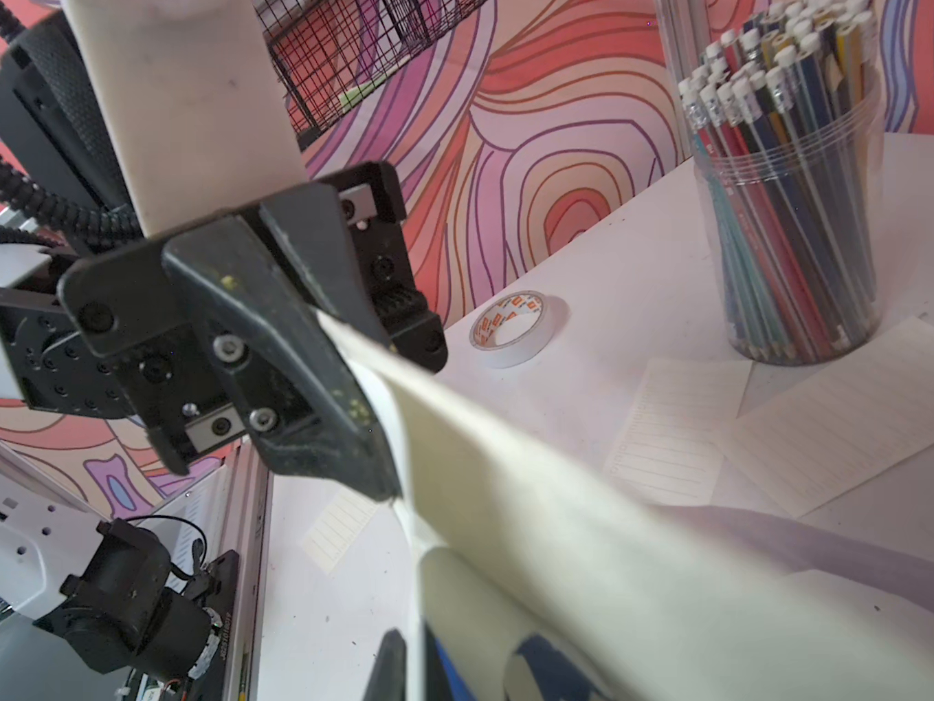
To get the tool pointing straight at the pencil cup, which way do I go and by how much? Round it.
Right by 21 centimetres, up by 6 centimetres.
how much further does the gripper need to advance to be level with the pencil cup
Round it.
21 centimetres.
